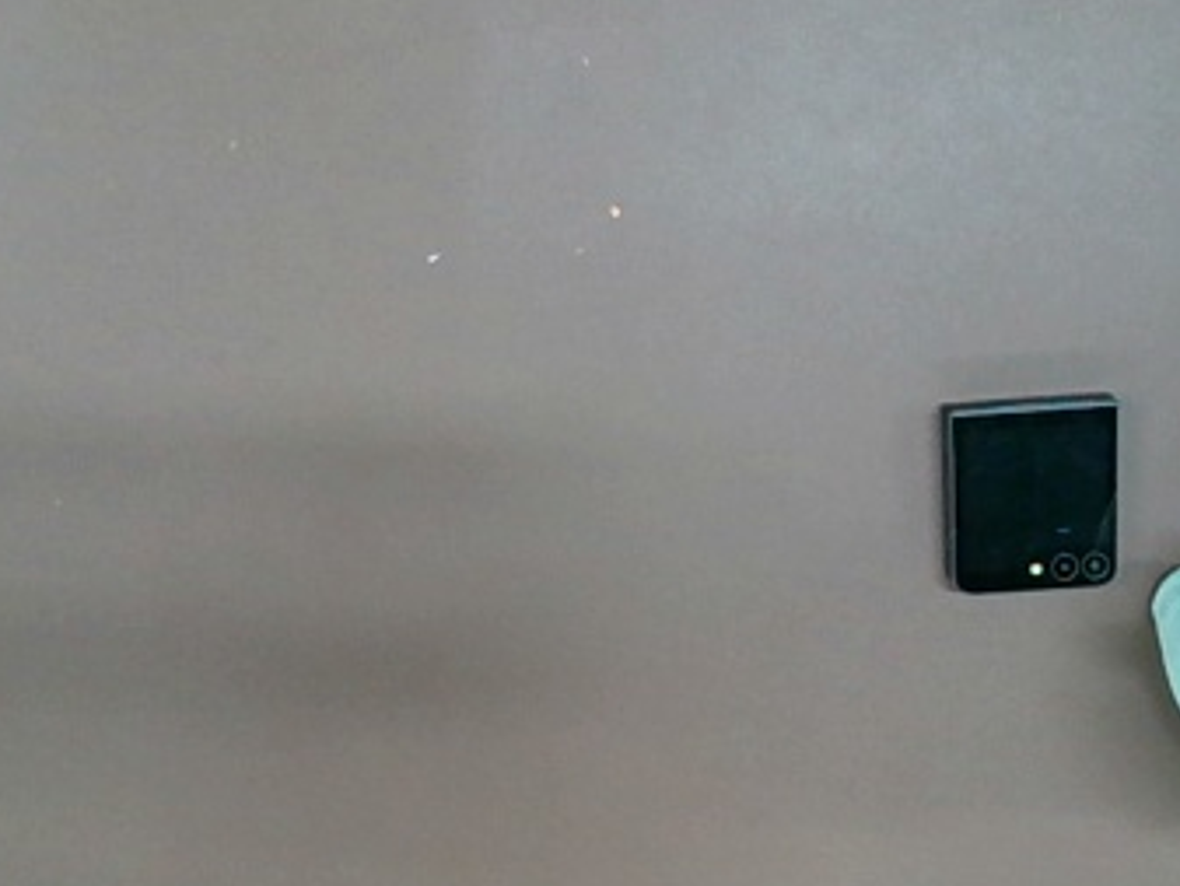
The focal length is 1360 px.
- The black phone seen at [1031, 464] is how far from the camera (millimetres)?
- About 581 mm.
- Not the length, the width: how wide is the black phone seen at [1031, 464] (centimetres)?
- About 7.3 cm.
